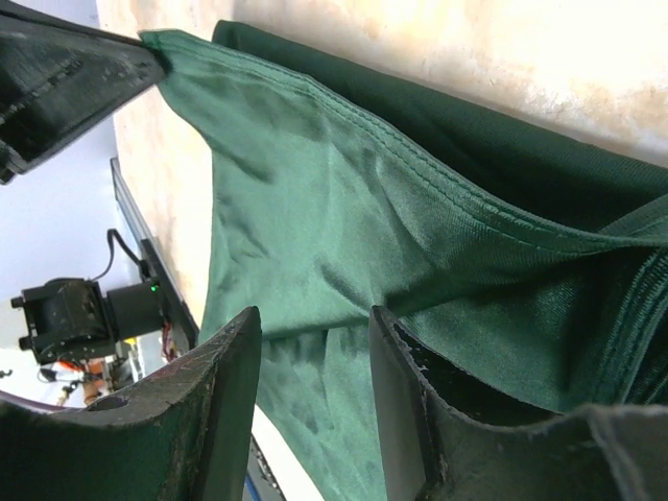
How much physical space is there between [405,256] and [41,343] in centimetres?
44.8

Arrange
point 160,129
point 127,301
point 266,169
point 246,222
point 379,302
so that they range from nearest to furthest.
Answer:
point 379,302 < point 266,169 < point 246,222 < point 160,129 < point 127,301

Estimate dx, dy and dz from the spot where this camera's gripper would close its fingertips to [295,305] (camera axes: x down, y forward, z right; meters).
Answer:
(0.005, 0.068, -0.012)

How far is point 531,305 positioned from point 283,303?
0.463 ft

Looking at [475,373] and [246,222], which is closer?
[475,373]

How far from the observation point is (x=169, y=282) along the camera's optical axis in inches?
21.09

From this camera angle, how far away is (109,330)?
1.626 ft

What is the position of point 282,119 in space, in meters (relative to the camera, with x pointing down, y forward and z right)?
(-0.054, 0.187, -0.021)

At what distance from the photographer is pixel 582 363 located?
9.9 cm

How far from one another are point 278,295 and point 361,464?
89 millimetres

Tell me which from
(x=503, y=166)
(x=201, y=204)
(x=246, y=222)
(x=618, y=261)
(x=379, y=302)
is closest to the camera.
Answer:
(x=618, y=261)

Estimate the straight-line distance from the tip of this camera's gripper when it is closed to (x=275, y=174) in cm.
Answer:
8.5

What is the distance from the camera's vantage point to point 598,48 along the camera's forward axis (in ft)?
0.307

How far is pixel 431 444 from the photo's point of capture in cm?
6.6

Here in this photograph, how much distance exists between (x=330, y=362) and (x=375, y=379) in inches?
3.01

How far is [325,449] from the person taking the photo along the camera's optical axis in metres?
0.232

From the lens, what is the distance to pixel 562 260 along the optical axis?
0.098 m

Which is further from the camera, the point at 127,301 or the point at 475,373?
the point at 127,301

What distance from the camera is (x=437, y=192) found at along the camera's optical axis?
12.0 cm

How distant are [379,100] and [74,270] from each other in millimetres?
828

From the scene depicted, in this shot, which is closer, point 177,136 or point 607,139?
point 607,139

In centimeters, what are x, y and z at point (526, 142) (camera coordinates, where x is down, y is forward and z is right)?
(-2.5, 10.6, 4.5)

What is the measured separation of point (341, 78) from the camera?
0.157m

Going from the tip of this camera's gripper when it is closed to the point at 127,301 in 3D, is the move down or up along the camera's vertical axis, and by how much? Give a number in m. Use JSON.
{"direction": "down", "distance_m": 0.037}

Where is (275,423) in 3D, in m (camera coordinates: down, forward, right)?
(0.110, 0.286, -0.038)

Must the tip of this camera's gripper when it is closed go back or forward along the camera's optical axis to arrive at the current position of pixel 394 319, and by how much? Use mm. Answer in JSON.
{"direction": "back", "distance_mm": 19}

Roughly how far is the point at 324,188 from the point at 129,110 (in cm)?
44.1
